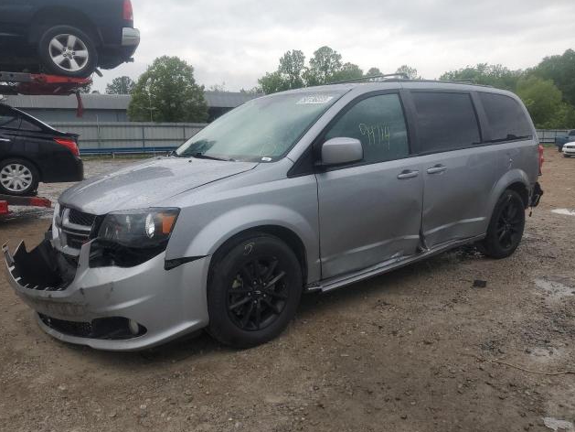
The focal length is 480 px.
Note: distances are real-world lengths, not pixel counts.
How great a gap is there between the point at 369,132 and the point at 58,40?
19.4ft

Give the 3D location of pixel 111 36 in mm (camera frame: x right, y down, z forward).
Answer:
(-2879, -2947, 7936)

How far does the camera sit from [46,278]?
306 centimetres

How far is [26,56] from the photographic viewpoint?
743cm

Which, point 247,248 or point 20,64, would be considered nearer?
point 247,248

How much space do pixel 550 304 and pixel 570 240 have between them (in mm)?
2482

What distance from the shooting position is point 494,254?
4.98 metres

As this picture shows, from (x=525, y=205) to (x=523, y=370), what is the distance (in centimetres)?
278

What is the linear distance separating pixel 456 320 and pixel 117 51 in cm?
718

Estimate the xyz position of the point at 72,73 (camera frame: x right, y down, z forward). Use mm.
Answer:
(-3337, -2208, 7513)

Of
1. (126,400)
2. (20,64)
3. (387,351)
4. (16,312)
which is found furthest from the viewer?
(20,64)

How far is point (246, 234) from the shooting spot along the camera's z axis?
3.00 meters

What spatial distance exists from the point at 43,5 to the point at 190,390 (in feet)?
22.5

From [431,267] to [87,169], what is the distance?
14.0 meters

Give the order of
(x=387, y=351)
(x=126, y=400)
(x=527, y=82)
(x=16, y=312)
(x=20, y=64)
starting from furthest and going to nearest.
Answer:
(x=527, y=82), (x=20, y=64), (x=16, y=312), (x=387, y=351), (x=126, y=400)

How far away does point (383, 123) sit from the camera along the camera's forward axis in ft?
12.6

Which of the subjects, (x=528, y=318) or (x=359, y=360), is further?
(x=528, y=318)

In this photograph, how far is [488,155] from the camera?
4581 mm

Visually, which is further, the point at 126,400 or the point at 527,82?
the point at 527,82

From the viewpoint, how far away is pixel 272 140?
11.4 ft

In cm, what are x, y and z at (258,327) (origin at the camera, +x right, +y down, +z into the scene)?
(-19, 72, 312)

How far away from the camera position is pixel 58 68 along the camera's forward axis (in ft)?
24.2

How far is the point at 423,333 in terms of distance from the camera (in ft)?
11.0
